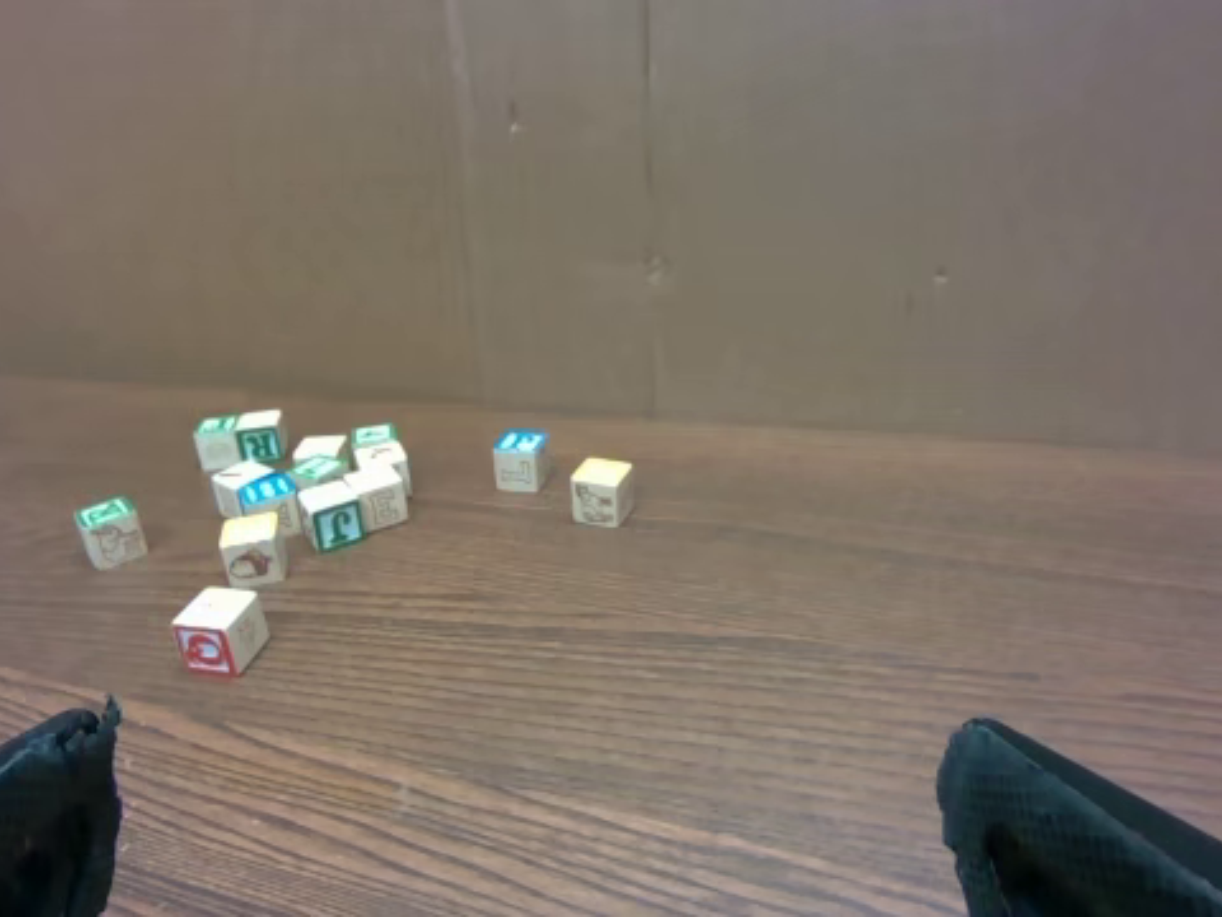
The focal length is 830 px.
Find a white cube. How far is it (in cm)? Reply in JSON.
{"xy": [602, 480], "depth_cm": 49.2}
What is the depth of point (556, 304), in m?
0.643
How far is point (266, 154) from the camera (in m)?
0.682
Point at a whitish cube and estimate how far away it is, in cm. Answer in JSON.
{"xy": [253, 543], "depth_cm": 46.0}
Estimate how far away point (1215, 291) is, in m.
0.488
